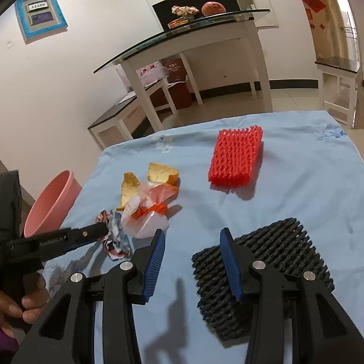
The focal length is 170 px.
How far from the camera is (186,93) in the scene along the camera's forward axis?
1736 mm

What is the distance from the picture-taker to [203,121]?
57.37 inches

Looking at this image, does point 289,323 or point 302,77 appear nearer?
point 289,323

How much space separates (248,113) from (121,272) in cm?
149.5

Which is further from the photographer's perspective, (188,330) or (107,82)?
(107,82)

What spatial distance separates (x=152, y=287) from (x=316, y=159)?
225 mm

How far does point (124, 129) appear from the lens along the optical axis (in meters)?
1.069

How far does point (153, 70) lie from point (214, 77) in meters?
0.677

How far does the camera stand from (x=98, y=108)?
47.28 inches

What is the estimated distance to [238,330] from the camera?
0.074m

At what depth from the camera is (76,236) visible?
0.160 m

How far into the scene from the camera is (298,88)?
4.531 ft

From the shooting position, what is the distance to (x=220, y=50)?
1.372 meters

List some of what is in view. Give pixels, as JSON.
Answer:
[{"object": "glass-topped console table", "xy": [195, 36]}]

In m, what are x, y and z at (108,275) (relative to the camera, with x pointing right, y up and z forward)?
(-0.036, -0.044, 0.068)

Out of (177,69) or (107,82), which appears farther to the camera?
(177,69)

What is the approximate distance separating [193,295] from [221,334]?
0.053 m

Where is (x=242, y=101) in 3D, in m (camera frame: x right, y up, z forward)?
(0.583, 0.791, 1.481)
